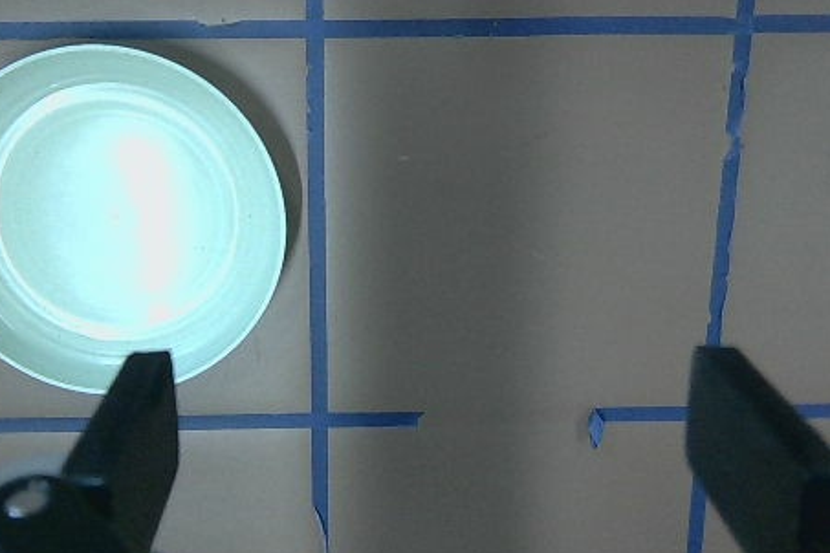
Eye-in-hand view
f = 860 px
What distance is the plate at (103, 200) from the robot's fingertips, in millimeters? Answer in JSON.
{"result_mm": 367}
